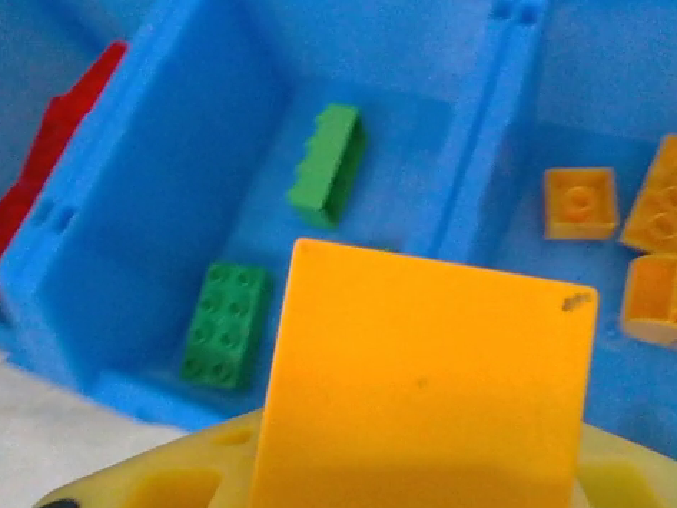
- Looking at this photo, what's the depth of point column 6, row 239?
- around 34.8 cm
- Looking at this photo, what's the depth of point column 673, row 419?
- around 25.1 cm
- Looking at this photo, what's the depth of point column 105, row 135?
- around 24.2 cm
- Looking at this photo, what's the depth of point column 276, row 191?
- around 34.1 cm
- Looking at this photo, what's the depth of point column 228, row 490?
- around 6.8 cm
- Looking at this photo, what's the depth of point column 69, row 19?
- around 37.3 cm
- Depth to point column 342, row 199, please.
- around 31.9 cm
